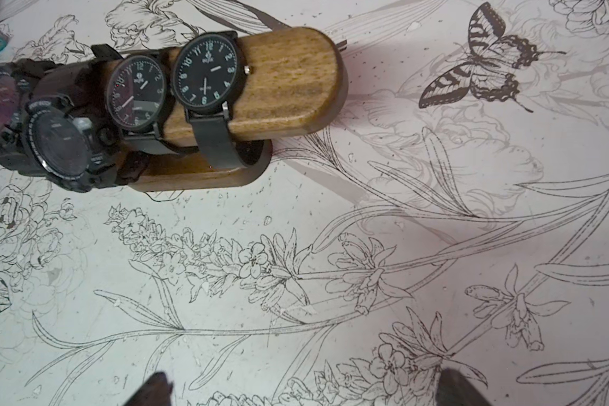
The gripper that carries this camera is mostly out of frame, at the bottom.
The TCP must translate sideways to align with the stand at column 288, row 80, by 9 millimetres to the left.
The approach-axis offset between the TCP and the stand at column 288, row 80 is 119 millimetres.
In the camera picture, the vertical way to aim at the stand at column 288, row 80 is up.
